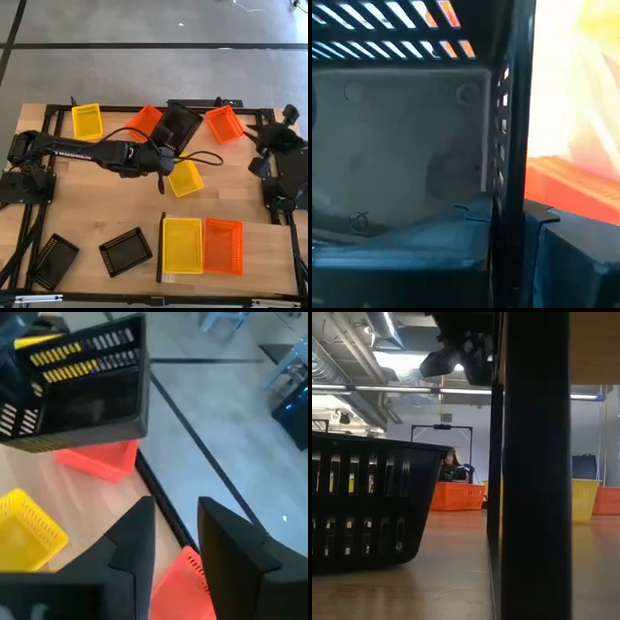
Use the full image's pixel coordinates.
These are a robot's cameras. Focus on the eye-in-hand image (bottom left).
Query: Along the viewing direction, how far away is the spot at (x=215, y=369)?
Result: Its depth is about 2.86 m.
Query: Need the camera-distance difference: the spot at (x=268, y=446) minus the spot at (x=242, y=496).
Result: Roughly 0.48 m.
Query: Answer this for the image: the spot at (x=197, y=495) closer to the camera than the spot at (x=224, y=380)?
Result: yes
